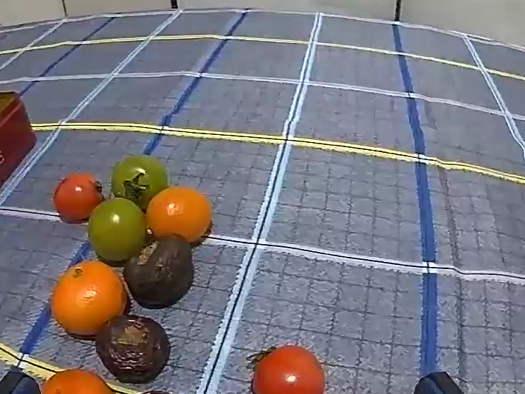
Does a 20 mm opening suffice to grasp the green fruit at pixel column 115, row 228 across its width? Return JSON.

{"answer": false}

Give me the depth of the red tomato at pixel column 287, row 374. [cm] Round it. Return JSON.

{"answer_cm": 18}

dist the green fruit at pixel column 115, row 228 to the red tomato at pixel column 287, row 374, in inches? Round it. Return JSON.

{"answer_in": 5}

